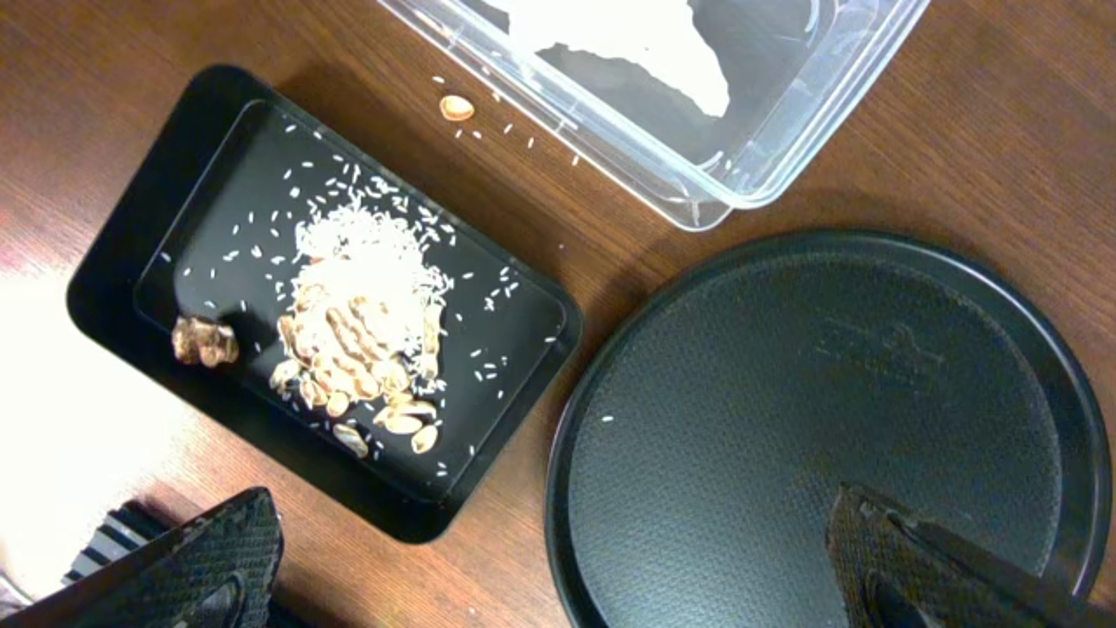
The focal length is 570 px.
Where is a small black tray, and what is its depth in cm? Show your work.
Position in the image: (238, 136)
Endpoints: (133, 182), (512, 431)
Apparent size = √((512 − 133)² + (431 − 182)²) = 453 px
Physical size ≈ 27.4 cm
Distance from the camera = focal length × physical size ÷ apparent size = 570 × 27.4 ÷ 453 = 34.5 cm
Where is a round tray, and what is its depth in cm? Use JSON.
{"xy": [839, 360], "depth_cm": 37.7}
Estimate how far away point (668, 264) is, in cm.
37.3
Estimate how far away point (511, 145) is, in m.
0.366
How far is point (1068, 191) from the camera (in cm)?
36.8
